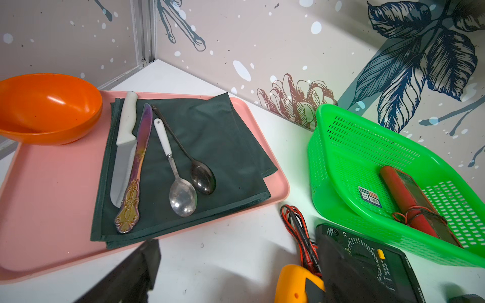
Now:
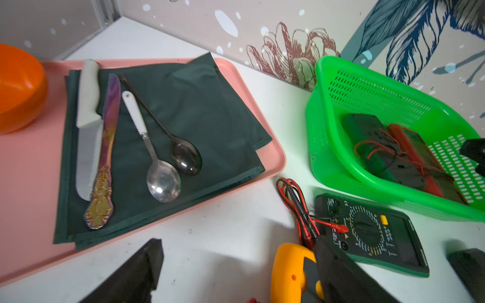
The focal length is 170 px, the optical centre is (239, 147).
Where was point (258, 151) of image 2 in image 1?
[264, 178]
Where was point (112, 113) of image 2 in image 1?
[144, 135]
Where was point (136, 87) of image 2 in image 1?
[165, 116]
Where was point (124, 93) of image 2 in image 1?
[156, 120]
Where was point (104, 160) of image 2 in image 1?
[134, 174]
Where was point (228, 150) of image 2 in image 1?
[239, 175]
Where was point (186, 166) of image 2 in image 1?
[201, 186]
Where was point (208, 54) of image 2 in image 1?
[226, 93]
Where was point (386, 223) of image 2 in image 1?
[383, 258]
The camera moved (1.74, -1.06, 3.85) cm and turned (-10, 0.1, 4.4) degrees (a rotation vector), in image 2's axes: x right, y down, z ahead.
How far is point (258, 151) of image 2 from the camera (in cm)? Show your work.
Match in image 1: (264, 178)
Lens distortion: small
With the camera's turn undone = (264, 178) rotated by (10, -0.1, -4.4) degrees = (264, 146)
Shift in x = 264 - 258 = 6 px, too small to triangulate
Estimated depth ≈ 29.1 cm
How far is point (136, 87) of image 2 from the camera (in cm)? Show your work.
Match in image 1: (165, 116)
Lens distortion: small
With the camera's turn undone = (165, 116) rotated by (10, -0.1, -4.4) degrees = (158, 90)
Shift in x = 158 - 136 = 22 px
Pixels from centre = 158 - 239 = -81 px
Depth = (focal length * move right - pixels from centre * move ahead) / shift = (170 * 1.74 - (-81) * 3.85) / 22 = (295.8 - (-311.85)) / 22 = 607.65 / 22 = 27.6 cm
